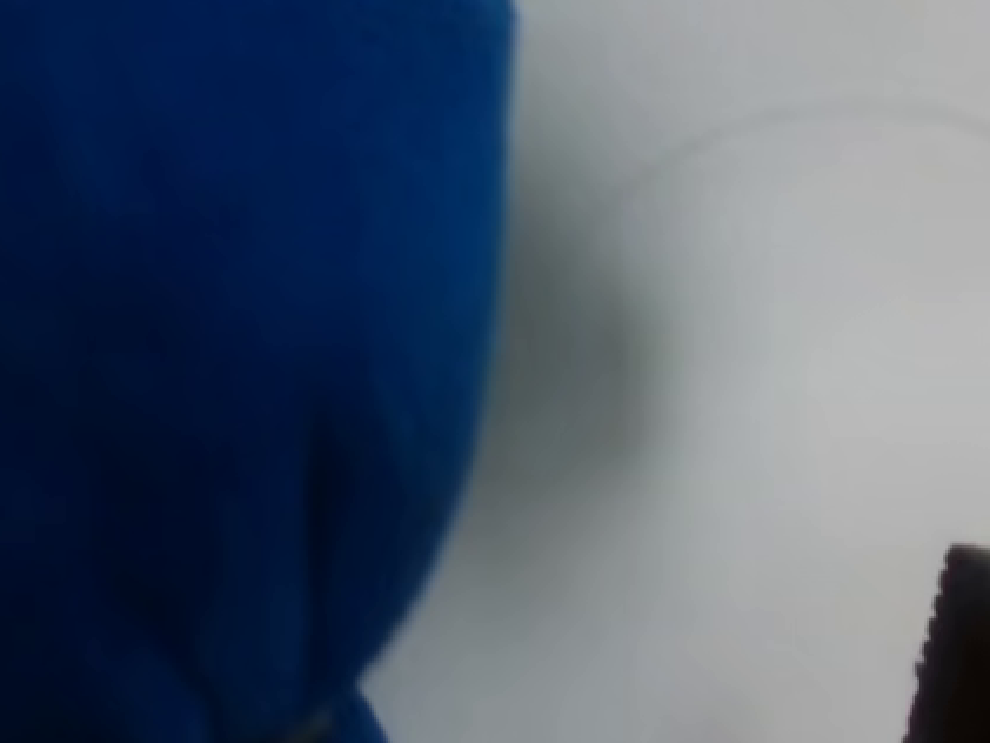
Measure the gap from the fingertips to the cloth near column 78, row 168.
47 millimeters.
